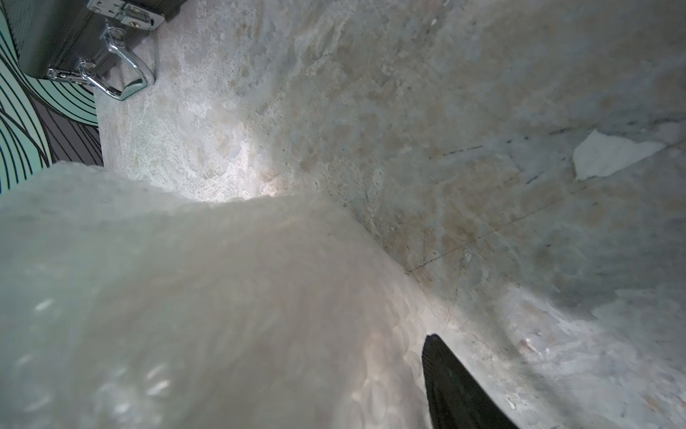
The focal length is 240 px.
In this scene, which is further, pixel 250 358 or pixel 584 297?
pixel 584 297

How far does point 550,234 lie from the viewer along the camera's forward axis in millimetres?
97

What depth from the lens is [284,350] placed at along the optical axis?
0.08 meters

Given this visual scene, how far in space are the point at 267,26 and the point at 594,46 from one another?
16.6 centimetres

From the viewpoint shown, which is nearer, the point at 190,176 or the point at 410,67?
the point at 410,67

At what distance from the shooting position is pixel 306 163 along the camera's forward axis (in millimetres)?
157

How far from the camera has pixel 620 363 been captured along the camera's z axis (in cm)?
9.3

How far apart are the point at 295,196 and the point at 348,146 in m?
0.05

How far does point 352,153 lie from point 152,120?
0.871 feet

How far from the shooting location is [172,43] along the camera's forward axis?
0.712 feet

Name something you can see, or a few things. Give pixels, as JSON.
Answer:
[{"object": "mug", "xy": [290, 290]}]

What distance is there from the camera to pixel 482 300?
116 millimetres

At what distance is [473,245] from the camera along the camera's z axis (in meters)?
0.11

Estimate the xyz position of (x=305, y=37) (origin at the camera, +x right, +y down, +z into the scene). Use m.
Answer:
(-0.026, -0.096, 0.141)

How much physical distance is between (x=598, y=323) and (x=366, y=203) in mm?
109

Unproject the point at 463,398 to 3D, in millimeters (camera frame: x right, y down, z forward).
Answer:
(32, 48, 66)

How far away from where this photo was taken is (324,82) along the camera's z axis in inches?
5.50
